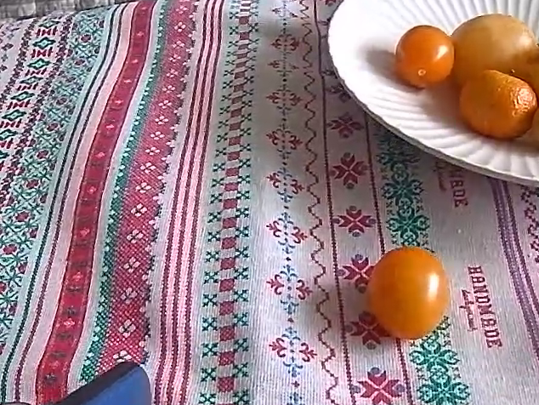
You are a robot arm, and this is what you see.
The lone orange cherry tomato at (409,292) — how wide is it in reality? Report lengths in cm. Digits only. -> 3.2
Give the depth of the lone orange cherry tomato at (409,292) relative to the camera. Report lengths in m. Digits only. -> 0.237
